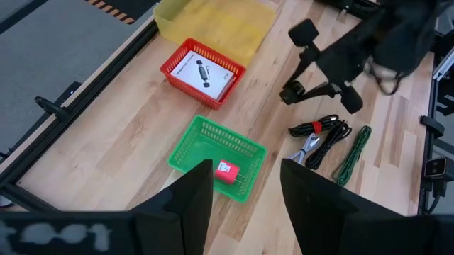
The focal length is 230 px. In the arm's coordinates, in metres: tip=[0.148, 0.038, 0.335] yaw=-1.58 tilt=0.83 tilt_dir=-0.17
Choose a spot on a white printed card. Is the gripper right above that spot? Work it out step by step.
White printed card: pixel (203, 71)
Going straight down, the gripper lands at: (202, 224)
Error right in the image ≈ -0.016 m
Error up in the image ≈ 0.311 m
Image right, in the arm's axes = (cos(yaw), sin(yaw)) = (cos(-1.58), sin(-1.58)) = (-0.009, -1.000)
Image up, in the arm's axes = (-sin(yaw), cos(yaw)) = (1.000, -0.009)
Move = error right * image right + error up * image up = -0.016 * (-0.009, -1.000) + 0.311 * (1.000, -0.009) = (0.311, 0.013) m
Target = tip + move = (0.148, 0.038) + (0.311, 0.013) = (0.459, 0.051) m
Distance to move = sqrt(0.311^2 + 0.013^2) = 0.311 m
Lined up (within 0.02 m)? 0.311 >= 0.02, so no
